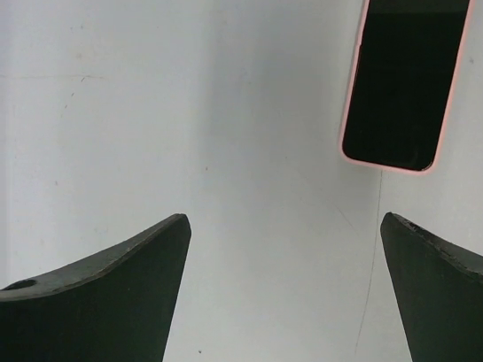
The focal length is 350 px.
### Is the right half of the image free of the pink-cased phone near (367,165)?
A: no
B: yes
A

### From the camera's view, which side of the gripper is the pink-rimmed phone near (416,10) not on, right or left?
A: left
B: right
A

